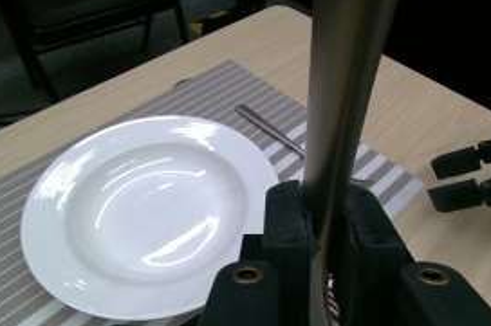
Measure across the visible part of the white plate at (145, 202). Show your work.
Actual size: about 20.5 cm
Edge pixels: (71, 304), (214, 123)
Size in the image = sqrt((214 - 71)^2 + (304 - 123)^2) = 231 px
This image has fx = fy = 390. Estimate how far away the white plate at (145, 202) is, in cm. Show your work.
Distance from the camera = focal length * actual size / size in the image = 390 * 20.5 / 231 = 34.6 cm
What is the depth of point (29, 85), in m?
1.41
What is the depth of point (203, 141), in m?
0.39
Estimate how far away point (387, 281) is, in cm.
8.0
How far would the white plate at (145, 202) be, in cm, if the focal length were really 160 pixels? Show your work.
Distance from the camera = focal length * actual size / size in the image = 160 * 20.5 / 231 = 14.2 cm
